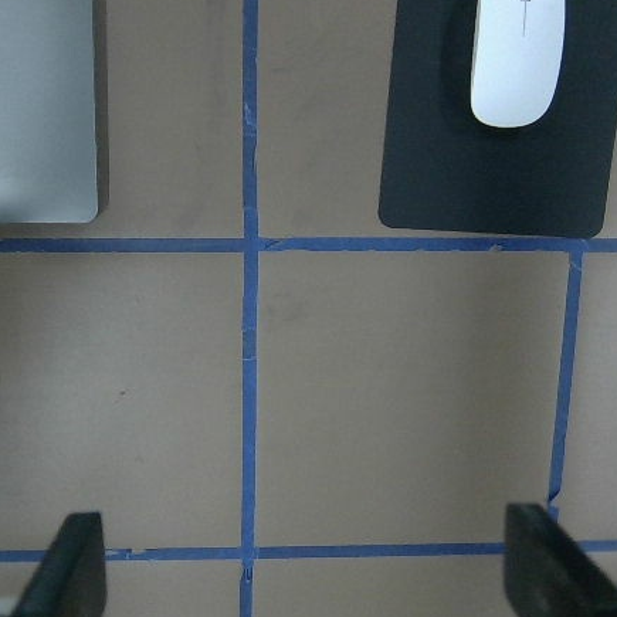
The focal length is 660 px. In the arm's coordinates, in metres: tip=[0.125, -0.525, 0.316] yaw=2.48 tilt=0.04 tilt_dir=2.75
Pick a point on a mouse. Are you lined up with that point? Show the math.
Mouse: pixel (521, 16)
Going straight down, the gripper lands at: (253, 320)
Gap right in the picture: about 0.178 m
Gap up in the picture: about 0.202 m
Picture right, in the arm's axes = (cos(yaw), sin(yaw)) = (cos(2.48), sin(2.48)) = (-0.789, 0.614)
Picture up, in the arm's axes = (-sin(yaw), cos(yaw)) = (-0.614, -0.789)
Move = gap right * picture right + gap up * picture up = 0.178 * (-0.789, 0.614) + 0.202 * (-0.614, -0.789) = (-0.264, -0.050) m
New position = tip + move = (0.125, -0.525) + (-0.264, -0.050) = (-0.139, -0.575) m
Length of the move = sqrt((-0.264)^2 + (-0.050)^2) = 0.269 m
Lined up (within 0.02 m)? 0.269 >= 0.02, so no
